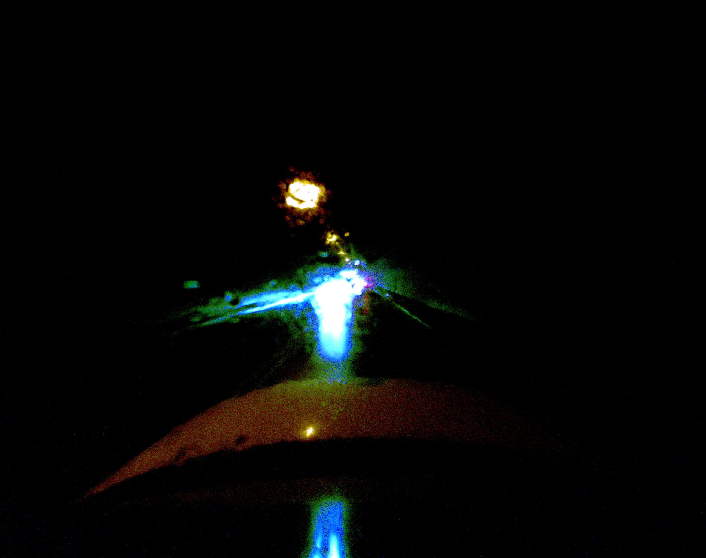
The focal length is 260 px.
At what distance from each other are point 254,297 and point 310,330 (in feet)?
32.1

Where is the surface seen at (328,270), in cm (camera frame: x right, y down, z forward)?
(-803, -198, 7195)

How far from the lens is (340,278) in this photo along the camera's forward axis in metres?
33.5

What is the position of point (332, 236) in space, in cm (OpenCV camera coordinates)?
(-209, -324, 2142)

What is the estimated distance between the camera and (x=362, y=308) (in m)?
28.6

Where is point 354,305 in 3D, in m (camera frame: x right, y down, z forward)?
(-0.34, 2.97, 28.60)

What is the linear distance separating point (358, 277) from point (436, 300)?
17.3 metres

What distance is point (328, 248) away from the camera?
30.6 meters

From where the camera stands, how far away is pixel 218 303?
12.7 meters

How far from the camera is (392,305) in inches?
598

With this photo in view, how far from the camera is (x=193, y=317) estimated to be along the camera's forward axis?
34.0ft

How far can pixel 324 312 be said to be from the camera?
40.4 feet

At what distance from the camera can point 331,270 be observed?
72.2 m

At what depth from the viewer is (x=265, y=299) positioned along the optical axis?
1853 centimetres

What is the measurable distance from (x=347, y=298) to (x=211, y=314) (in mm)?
17995
